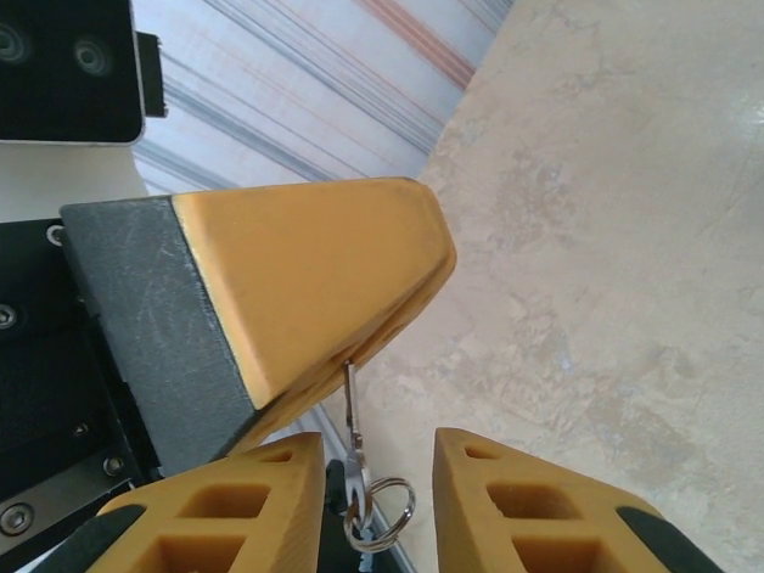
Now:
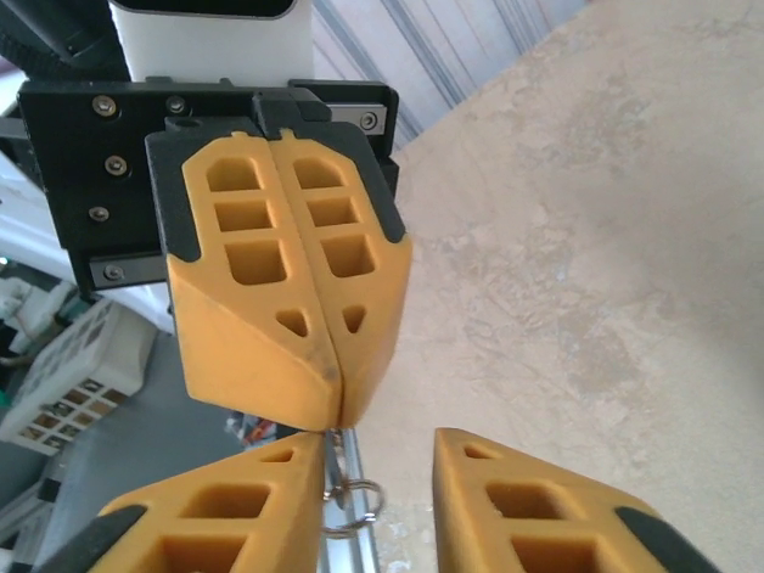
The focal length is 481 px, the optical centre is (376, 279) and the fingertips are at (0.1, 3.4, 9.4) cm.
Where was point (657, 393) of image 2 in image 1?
[726, 465]
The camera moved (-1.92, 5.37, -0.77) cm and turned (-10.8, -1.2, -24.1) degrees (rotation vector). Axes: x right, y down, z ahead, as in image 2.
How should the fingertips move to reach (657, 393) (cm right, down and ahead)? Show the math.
Match in image 1: (726, 465)
Lens distortion: small
With the camera's turn undone = (726, 465) rotated by (10.8, 1.2, 24.1) degrees = (631, 489)
Parallax in y = 489 - 393 = 96 px
Pixels from centre = 489 - 279 = 210 px
Depth = (focal length * move down - pixels from centre * move ahead) / parallax = (481 * 5.37 - 210 * (-0.77)) / 96 = (2582.97 - (-161.7)) / 96 = 2744.67 / 96 = 28.6 cm
Right of the camera ≈ 16.9 cm
Down from the camera ≈ 6.8 cm
Offset = (right, down, depth) - fingertips = (16.9, 6.8, 28.6) - (0.1, 3.4, 9.4) = (16.8, 3.4, 19.2) cm
Between the fingers? no
